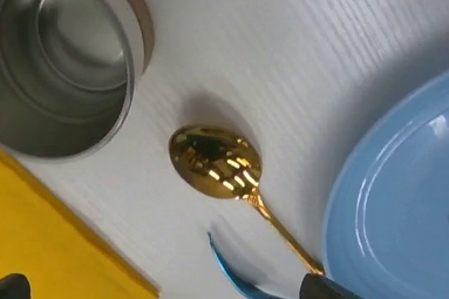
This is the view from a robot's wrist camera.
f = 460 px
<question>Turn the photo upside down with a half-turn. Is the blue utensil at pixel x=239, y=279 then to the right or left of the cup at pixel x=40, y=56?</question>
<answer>left</answer>
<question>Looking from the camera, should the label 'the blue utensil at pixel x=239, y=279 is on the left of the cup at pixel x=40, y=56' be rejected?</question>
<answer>yes</answer>
